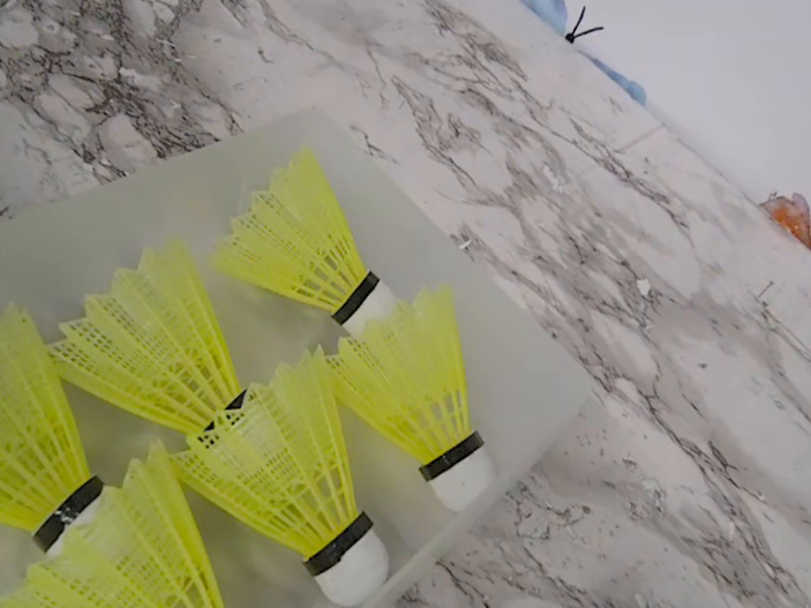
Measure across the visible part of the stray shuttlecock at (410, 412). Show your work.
Physical size: about 6.5 cm
Edges: (387, 316), (430, 490)
Size in pixels = sqrt((430 - 387)^2 + (490 - 316)^2) = 179 px
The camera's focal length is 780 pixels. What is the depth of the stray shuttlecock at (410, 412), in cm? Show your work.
Distance = focal length * physical size / size in pixels = 780 * 6.5 / 179 = 28.3 cm
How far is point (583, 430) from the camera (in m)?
0.355
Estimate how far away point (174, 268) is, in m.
0.253
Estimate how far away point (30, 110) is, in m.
0.360
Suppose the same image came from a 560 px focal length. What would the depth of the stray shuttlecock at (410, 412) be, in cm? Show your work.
Distance = focal length * physical size / size in pixels = 560 * 6.5 / 179 = 20.3 cm
